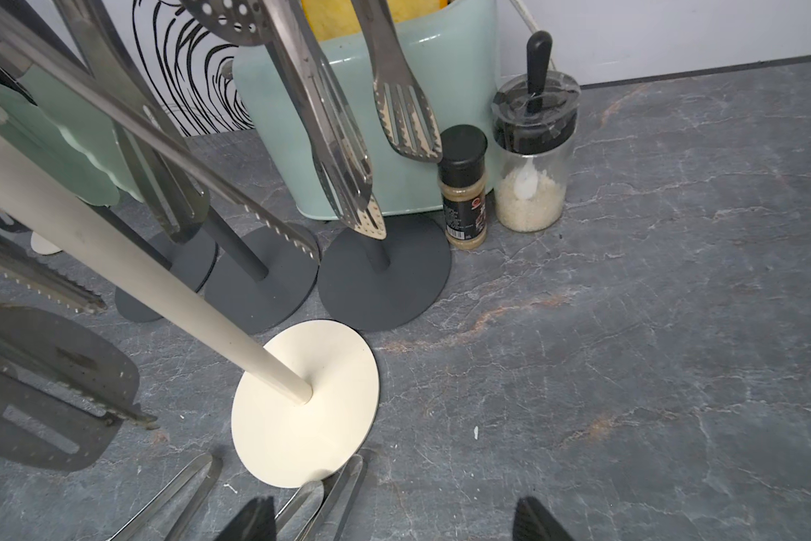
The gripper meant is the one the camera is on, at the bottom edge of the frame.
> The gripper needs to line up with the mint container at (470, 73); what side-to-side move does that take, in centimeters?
5.4 centimeters right
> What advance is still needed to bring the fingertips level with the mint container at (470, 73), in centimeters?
25.6 centimeters
